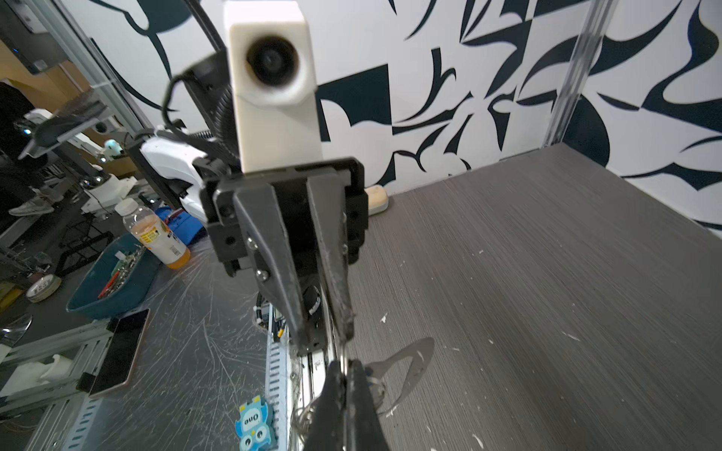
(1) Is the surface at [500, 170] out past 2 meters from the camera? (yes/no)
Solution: no
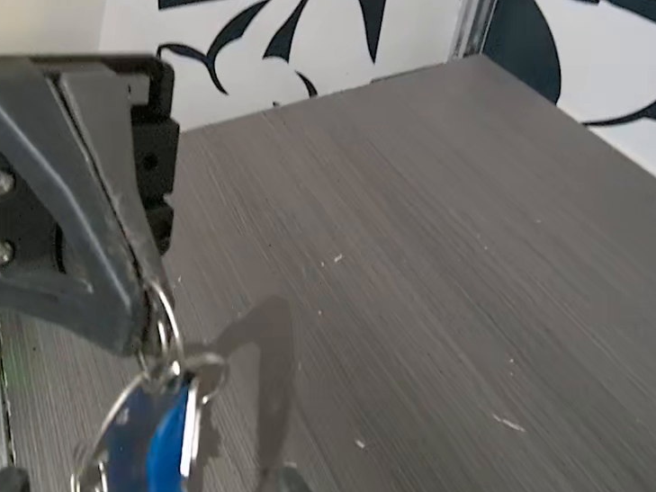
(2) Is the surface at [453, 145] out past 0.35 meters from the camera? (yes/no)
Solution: yes
